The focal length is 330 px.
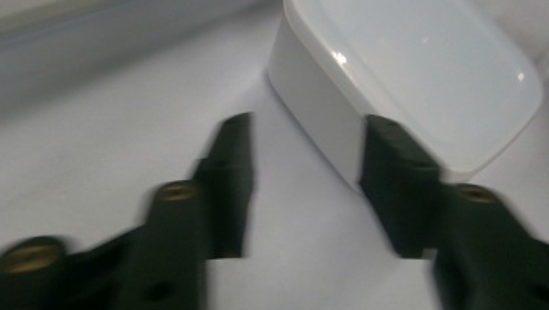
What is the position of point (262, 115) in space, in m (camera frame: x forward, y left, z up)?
(0.195, 0.007, 0.023)

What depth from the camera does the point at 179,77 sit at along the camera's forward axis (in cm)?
19.0

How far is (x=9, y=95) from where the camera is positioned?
0.162 meters

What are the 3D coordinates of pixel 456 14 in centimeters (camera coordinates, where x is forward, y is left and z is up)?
(17.6, -10.0, 7.7)

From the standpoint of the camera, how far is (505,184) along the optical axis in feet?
0.731

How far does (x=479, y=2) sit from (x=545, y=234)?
0.221 metres

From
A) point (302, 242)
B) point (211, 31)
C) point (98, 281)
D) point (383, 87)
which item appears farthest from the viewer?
point (211, 31)

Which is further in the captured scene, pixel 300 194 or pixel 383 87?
pixel 300 194

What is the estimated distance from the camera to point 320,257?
0.556 feet

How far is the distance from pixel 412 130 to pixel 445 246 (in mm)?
74

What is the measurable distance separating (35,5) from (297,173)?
159mm

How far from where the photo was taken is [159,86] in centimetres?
18.5

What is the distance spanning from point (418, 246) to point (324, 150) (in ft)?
0.353

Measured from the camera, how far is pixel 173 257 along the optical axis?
0.059m

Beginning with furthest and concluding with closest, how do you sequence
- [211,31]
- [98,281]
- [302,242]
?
1. [211,31]
2. [302,242]
3. [98,281]

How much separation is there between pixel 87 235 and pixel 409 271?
0.160 metres

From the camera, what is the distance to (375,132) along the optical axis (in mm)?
97

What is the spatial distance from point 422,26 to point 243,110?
0.343 ft

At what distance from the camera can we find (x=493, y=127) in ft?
0.479

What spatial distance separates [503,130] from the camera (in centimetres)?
14.7

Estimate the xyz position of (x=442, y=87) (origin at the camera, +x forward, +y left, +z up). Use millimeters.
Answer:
(149, -77, 31)

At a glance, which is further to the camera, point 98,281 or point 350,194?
point 350,194

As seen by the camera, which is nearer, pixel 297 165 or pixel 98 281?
pixel 98 281
